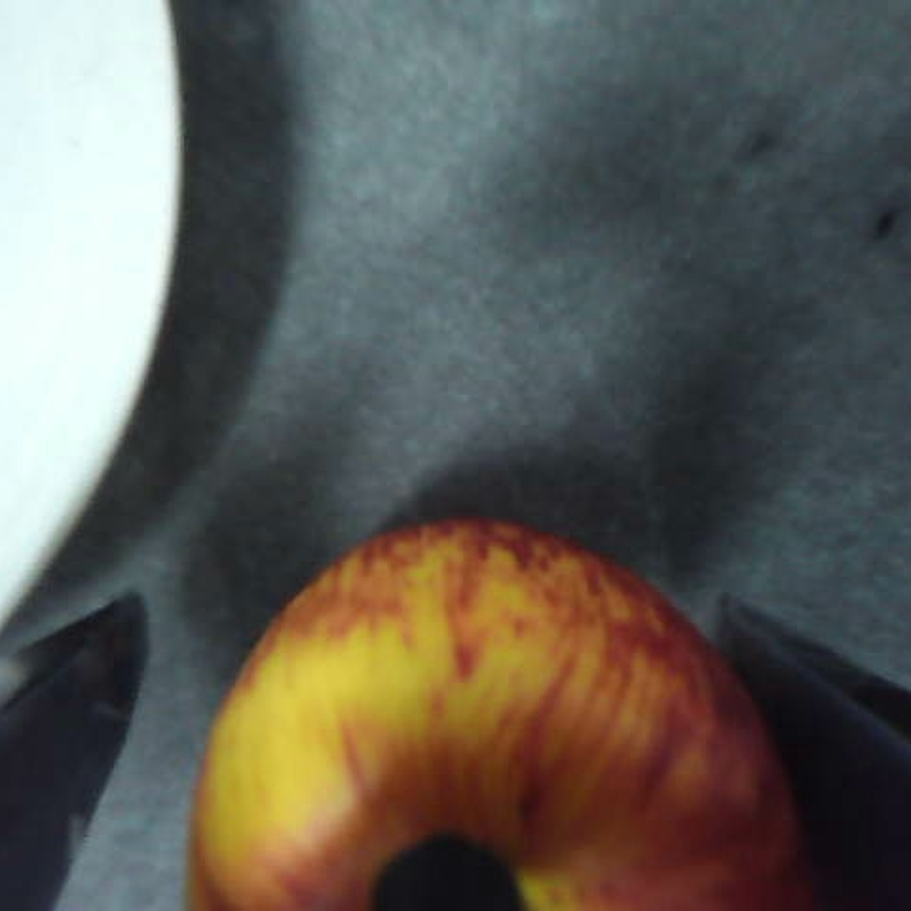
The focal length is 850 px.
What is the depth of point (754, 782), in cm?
8.3
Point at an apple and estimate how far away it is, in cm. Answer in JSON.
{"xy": [479, 682], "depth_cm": 8.0}
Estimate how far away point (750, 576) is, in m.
0.144
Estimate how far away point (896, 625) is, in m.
0.146
